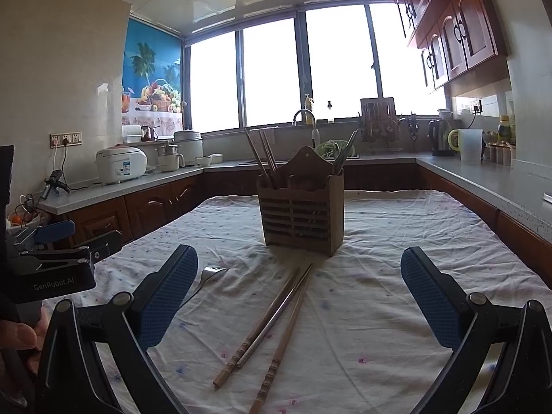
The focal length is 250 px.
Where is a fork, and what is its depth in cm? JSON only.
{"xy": [209, 271], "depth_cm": 34.4}
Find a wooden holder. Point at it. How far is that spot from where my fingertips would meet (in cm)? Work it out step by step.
Where the fingertips would meet: pixel (299, 243), depth ~ 12.9 cm
Wooden holder: pixel (297, 218), depth ~ 42.5 cm
Forward = object depth - fingertip depth = 42.5 - 12.9 = 29.6 cm
Right of the fingertips ~ -0.1 cm
Down from the fingertips ~ 3.8 cm
Distance = sqrt(forward**2 + right**2 + down**2) = sqrt(29.6**2 + (-0.1)**2 + 3.8**2) = 29.8 cm
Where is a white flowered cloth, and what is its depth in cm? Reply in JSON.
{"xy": [364, 354], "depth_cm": 18.1}
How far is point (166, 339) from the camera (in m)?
0.20
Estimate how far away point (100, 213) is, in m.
0.84
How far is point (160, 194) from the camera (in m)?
1.26
